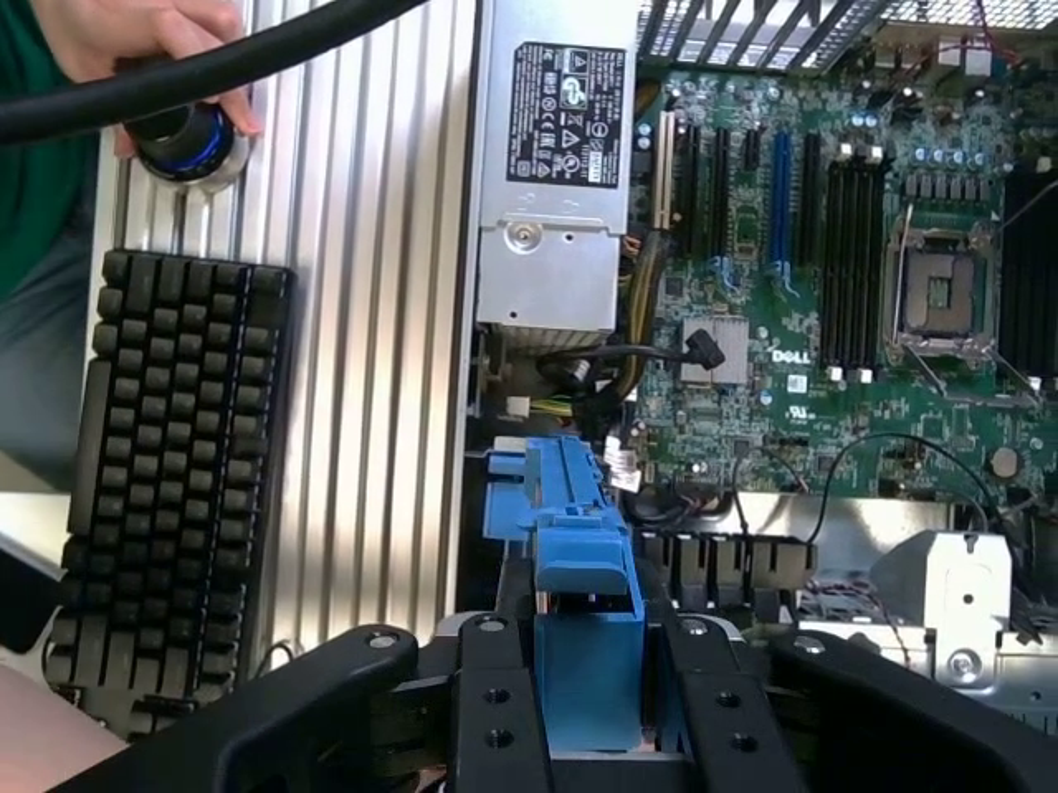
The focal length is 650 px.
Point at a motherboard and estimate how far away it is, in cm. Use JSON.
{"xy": [850, 268], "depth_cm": 44.2}
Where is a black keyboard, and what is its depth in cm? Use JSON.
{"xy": [162, 546], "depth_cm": 41.9}
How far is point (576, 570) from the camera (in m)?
0.118
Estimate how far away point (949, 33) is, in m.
0.418
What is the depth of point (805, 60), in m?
0.427
